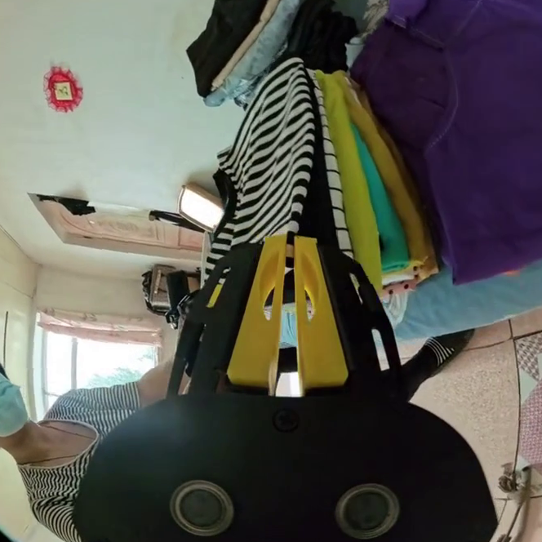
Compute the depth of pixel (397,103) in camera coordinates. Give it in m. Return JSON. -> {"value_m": 0.242}
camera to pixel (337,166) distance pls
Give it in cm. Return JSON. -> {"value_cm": 26.5}
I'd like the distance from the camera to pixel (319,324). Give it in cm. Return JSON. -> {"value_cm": 7.6}
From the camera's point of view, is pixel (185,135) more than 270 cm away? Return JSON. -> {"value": false}
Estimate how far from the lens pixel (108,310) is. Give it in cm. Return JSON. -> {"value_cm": 338.5}
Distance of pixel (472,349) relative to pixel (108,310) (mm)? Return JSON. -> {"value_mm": 4451}
